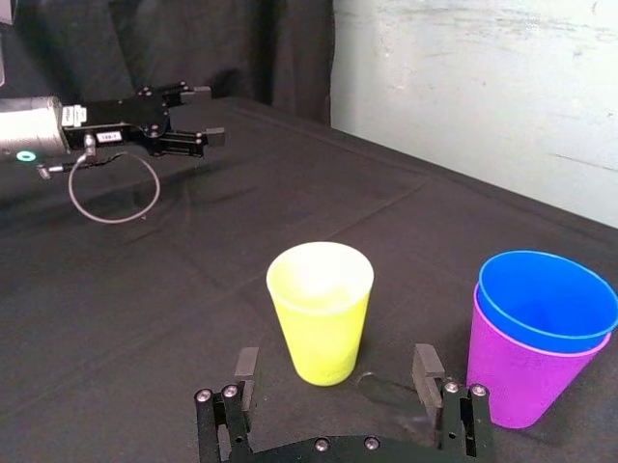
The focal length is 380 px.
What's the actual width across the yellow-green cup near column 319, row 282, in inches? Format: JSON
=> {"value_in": 2.2}
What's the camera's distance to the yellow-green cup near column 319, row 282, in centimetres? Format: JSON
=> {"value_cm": 26.2}
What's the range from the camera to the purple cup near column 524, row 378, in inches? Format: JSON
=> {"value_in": 7.5}
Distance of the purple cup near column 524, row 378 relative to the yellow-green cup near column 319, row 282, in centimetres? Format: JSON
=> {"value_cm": 13.2}
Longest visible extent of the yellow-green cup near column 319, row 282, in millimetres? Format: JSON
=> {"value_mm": 93}
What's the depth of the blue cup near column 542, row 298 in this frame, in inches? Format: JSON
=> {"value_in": 8.9}
